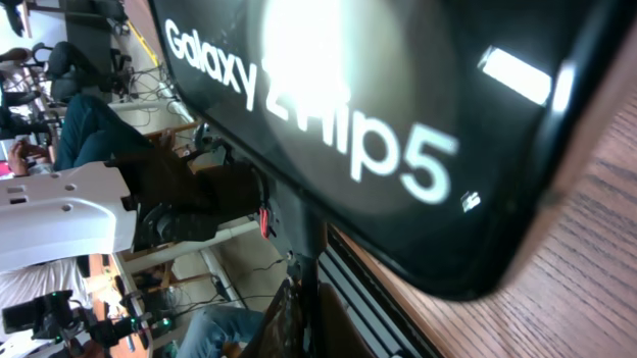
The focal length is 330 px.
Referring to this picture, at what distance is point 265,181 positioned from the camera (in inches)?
14.34

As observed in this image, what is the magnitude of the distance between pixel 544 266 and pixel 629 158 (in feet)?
0.256

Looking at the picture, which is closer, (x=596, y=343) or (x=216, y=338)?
(x=596, y=343)

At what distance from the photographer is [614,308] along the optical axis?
0.617 feet

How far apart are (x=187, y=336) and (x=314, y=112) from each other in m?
1.203

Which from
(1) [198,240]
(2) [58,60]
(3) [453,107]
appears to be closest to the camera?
(3) [453,107]

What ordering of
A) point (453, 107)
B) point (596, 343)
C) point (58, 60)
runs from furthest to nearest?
point (58, 60), point (596, 343), point (453, 107)

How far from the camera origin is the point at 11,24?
8.713 ft

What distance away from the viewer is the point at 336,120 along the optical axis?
3.5cm

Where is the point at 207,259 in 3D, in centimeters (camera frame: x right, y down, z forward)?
(-88.3, 64.4, 263.5)

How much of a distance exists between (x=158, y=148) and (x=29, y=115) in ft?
8.261

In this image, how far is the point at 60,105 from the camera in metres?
2.539

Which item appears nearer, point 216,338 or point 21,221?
point 21,221

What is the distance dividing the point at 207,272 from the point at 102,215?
8.575ft

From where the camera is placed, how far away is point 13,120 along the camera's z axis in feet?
6.711

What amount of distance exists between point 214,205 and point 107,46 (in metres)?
3.976

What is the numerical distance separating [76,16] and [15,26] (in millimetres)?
598

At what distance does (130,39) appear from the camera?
3166 millimetres

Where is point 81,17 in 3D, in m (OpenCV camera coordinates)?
(-2.347, -1.595, 3.207)

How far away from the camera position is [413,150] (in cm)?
2.9

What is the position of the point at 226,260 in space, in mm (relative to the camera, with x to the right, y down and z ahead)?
(-691, 612, 2478)

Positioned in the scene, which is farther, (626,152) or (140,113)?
(140,113)

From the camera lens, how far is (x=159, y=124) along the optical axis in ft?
9.418
